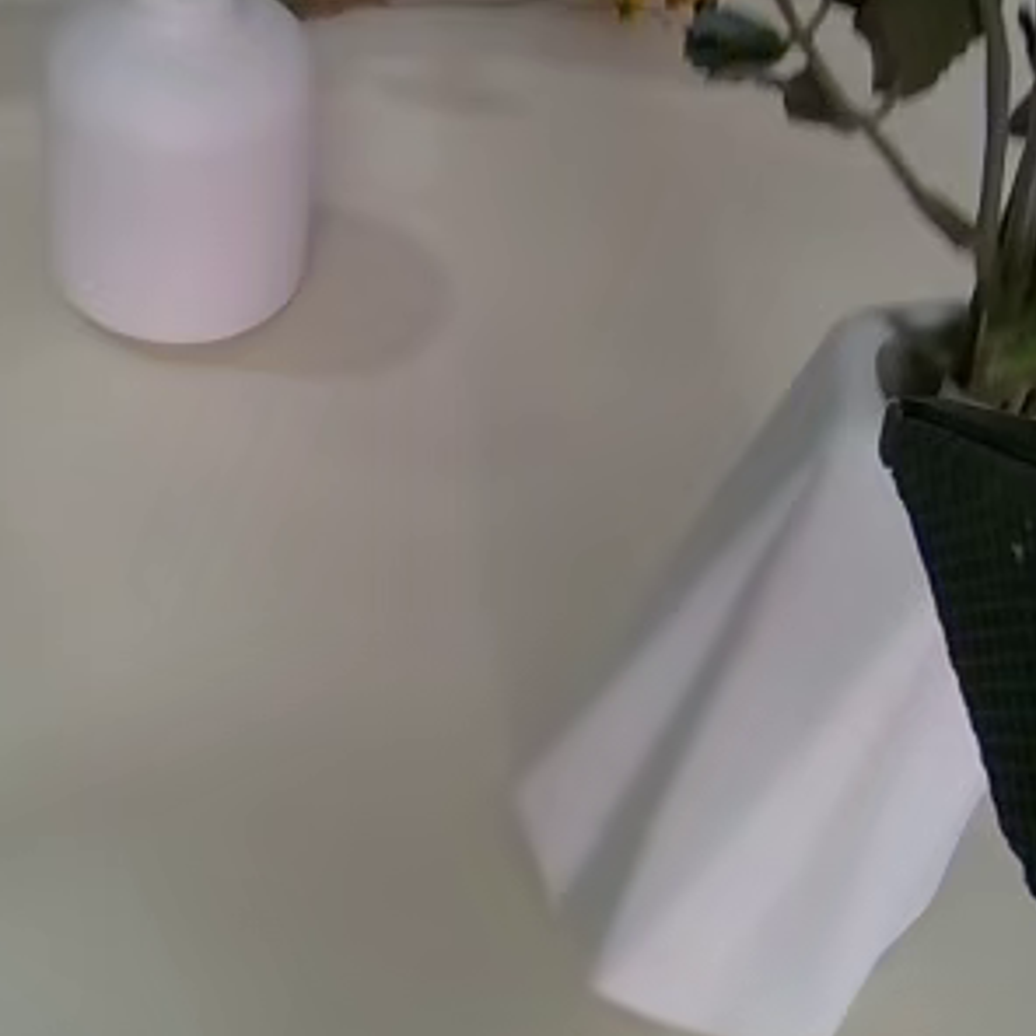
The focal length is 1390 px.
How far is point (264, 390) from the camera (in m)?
0.40
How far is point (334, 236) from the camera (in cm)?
44.5
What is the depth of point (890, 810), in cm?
22.5
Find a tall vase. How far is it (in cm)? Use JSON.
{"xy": [782, 785], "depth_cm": 23.0}
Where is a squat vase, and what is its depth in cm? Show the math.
Position in the image: (173, 155)
Edges: (47, 150), (316, 150)
Span in pixels = 316 - 47 = 269 px
True span: about 7.1 cm
Distance from the camera = focal length * true span / span in pixels = 1390 * 7.1 / 269 = 36.7 cm
